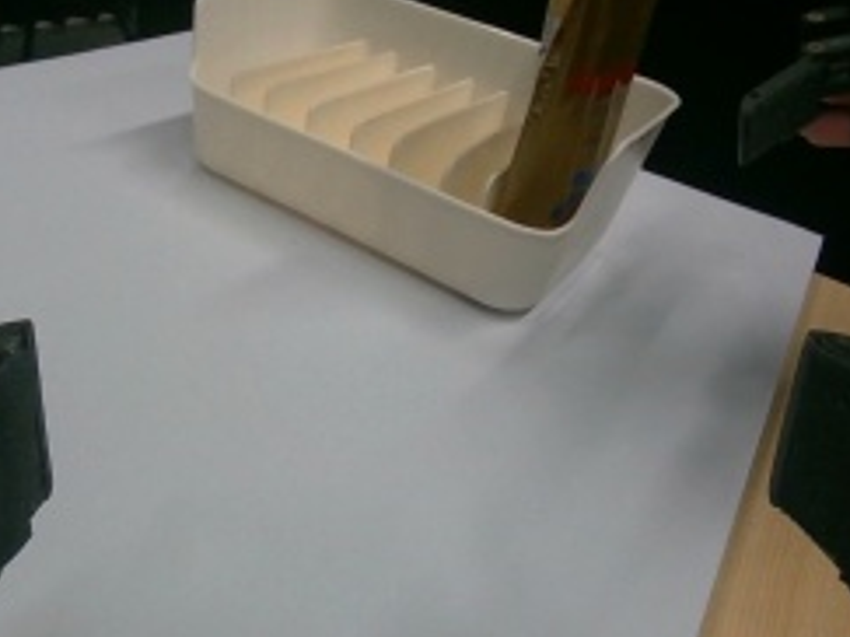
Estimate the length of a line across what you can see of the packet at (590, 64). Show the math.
Real size ≈ 3.9 cm
Endpoints: (542, 49), (632, 77)
Size in the image = √((632 - 542)² + (77 - 49)²) = 94 px
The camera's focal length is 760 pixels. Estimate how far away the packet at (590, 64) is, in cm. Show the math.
Distance = focal length × real size / size in the image = 760 × 3.9 / 94 = 31.5 cm
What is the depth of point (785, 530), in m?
0.305
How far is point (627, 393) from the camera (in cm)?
33.0
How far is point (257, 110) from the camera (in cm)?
38.2
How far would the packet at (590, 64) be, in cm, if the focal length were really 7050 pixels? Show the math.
Distance = focal length × real size / size in the image = 7050 × 3.9 / 94 = 292.5 cm
